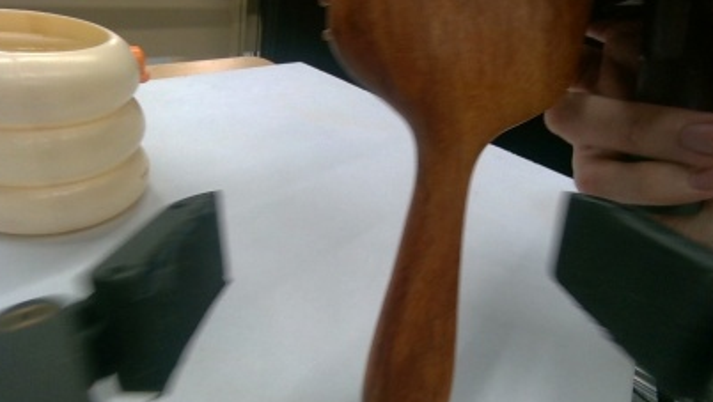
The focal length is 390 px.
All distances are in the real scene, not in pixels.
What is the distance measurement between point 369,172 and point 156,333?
297 mm

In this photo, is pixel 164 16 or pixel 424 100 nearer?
pixel 424 100

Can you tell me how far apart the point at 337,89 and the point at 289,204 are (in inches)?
11.12

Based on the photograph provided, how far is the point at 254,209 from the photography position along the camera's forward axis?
0.900 feet

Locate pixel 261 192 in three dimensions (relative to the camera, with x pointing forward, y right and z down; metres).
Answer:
(0.294, -0.073, -0.007)

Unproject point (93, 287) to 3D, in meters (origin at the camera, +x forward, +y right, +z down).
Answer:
(0.059, -0.041, 0.014)

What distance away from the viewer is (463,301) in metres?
0.239

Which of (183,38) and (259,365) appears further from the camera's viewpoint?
(183,38)

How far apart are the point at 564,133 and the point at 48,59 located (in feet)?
0.745

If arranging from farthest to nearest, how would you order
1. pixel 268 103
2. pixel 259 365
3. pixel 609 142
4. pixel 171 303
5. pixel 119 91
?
pixel 268 103 > pixel 119 91 > pixel 259 365 > pixel 609 142 > pixel 171 303

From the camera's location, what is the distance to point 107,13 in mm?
1273

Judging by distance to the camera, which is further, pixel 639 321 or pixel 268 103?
pixel 268 103

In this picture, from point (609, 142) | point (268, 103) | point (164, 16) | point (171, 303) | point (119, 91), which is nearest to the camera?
point (171, 303)

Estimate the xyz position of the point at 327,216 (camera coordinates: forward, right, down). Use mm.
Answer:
(284, -22, 12)

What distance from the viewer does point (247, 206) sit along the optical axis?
0.275 meters

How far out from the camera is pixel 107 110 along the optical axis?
0.654 ft

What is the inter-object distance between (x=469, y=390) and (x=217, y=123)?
31.6 centimetres

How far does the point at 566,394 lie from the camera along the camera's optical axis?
196mm

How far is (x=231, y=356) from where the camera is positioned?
178 mm

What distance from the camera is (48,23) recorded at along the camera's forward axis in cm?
22.2

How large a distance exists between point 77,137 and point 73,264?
6.8 centimetres

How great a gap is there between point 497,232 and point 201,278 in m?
0.273

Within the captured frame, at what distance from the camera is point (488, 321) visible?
229 mm
